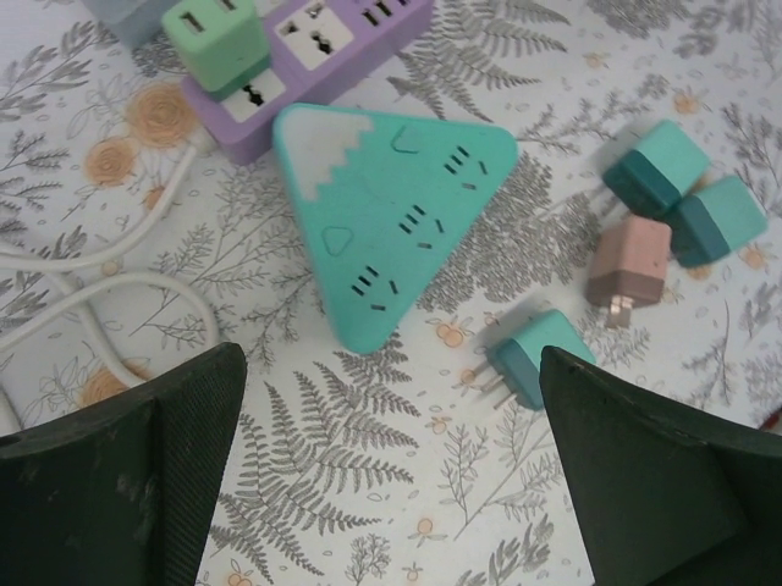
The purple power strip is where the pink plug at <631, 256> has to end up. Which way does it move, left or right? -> left
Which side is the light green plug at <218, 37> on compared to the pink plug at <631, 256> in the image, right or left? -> left
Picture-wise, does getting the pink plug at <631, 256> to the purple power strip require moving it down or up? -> up
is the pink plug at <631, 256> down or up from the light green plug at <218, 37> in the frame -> down
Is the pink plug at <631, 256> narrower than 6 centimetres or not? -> yes
